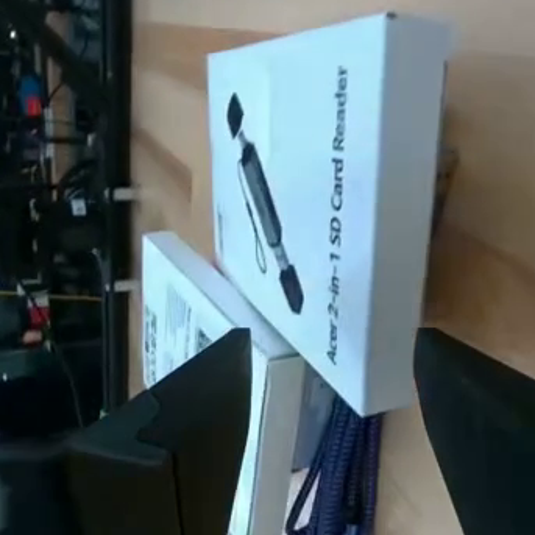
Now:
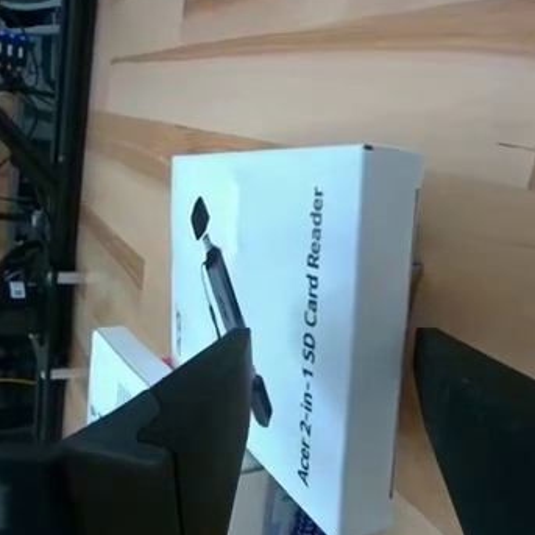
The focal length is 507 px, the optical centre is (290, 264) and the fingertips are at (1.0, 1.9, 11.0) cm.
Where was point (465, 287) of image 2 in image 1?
[502, 172]
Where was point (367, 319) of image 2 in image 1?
[390, 200]
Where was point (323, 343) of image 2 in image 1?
[348, 227]
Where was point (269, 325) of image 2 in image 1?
[298, 214]
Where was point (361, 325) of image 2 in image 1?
[384, 206]
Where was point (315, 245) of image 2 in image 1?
[340, 127]
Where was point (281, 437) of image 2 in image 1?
[312, 322]
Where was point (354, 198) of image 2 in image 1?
[378, 73]
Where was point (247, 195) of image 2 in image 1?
[276, 86]
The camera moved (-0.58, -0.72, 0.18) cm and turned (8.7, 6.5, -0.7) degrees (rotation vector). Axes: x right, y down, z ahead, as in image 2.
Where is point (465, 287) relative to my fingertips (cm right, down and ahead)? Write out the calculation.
Same point in image 1: (502, 172)
Lens distortion: small
Without the rotation = (502, 172) rotated by (-8.7, -6.5, 0.7) degrees = (435, 254)
Shift in y = 254 - 287 = -33 px
Pixels from centre = 254 - 264 = -10 px
Depth = (focal length * move down - pixels from centre * move ahead) / shift = (507 * (-0.72) - (-10) * 0.18) / (-33) = (-365.04 - (-1.8)) / (-33) = -363.24 / (-33) = 11.0 cm
Right of the camera = (x - centre x) * depth / focal length = (465 - 290) * 11.0 / 507 = 3.8 cm
Down from the camera = (y - centre y) * depth / focal length = (287 - 264) * 11.0 / 507 = 0.5 cm
Offset = (right, down, depth) - fingertips = (3.8, 0.5, 11.0) - (1.0, 1.9, 11.0) = (2.8, -1.4, 0.0) cm
Between the fingers? maybe
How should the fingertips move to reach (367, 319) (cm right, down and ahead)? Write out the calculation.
Same point in image 1: (390, 200)
Lens distortion: small
Without the rotation = (390, 200) rotated by (-8.7, -6.5, 0.7) degrees = (331, 279)
Shift in y = 279 - 319 = -40 px
Pixels from centre = 279 - 264 = 15 px
Depth = (focal length * move down - pixels from centre * move ahead) / shift = (507 * (-0.72) - 15 * 0.18) / (-40) = (-365.04 - 2.7) / (-40) = -367.74 / (-40) = 9.2 cm
Right of the camera = (x - centre x) * depth / focal length = (367 - 290) * 9.2 / 507 = 1.4 cm
Down from the camera = (y - centre y) * depth / focal length = (319 - 264) * 9.2 / 507 = 1.0 cm
Offset = (right, down, depth) - fingertips = (1.4, 1.0, 9.2) - (1.0, 1.9, 11.0) = (0.4, -0.9, -1.8) cm
Between the fingers? maybe
